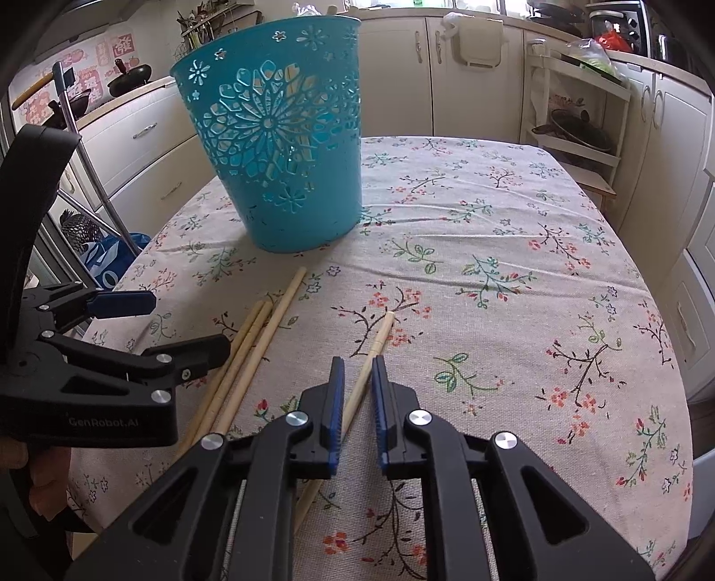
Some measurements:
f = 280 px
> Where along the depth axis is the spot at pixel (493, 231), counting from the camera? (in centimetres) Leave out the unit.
18.7
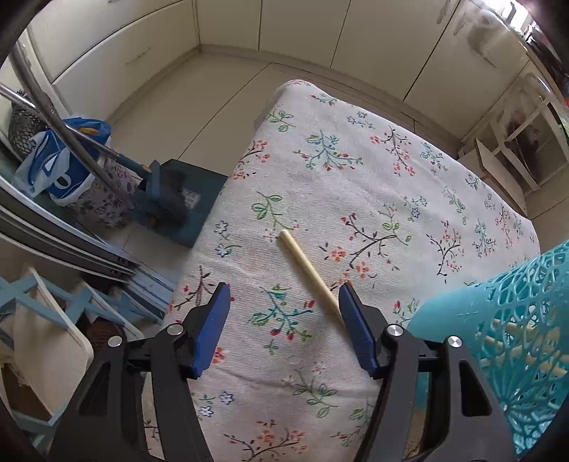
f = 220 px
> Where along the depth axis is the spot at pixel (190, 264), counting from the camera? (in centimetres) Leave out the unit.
12.9
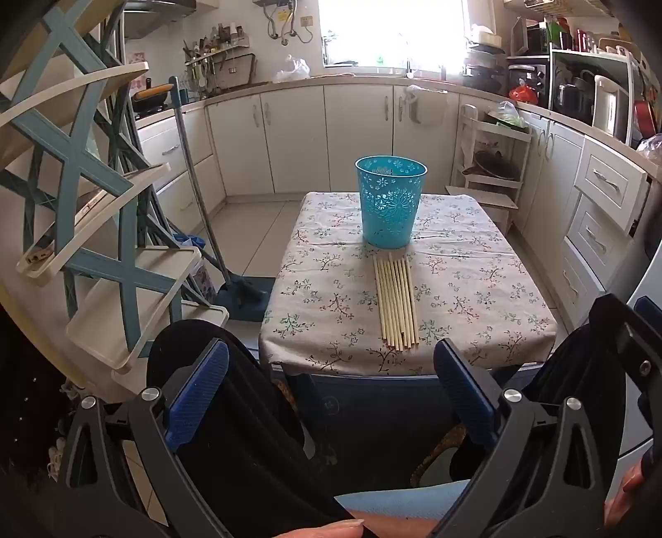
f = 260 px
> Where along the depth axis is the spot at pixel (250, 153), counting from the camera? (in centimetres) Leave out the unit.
142.0
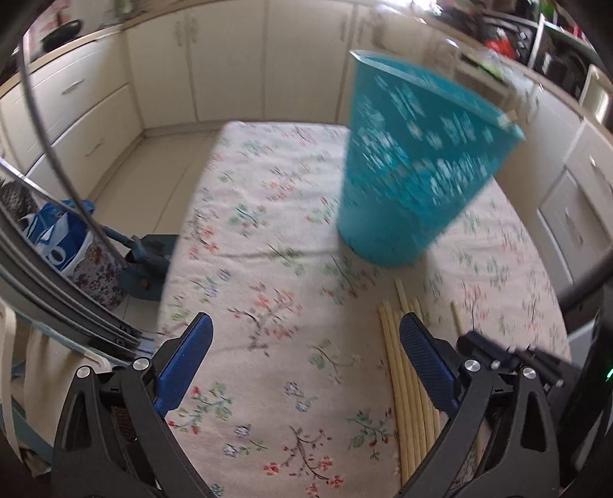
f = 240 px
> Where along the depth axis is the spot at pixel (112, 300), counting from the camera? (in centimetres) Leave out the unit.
51.8
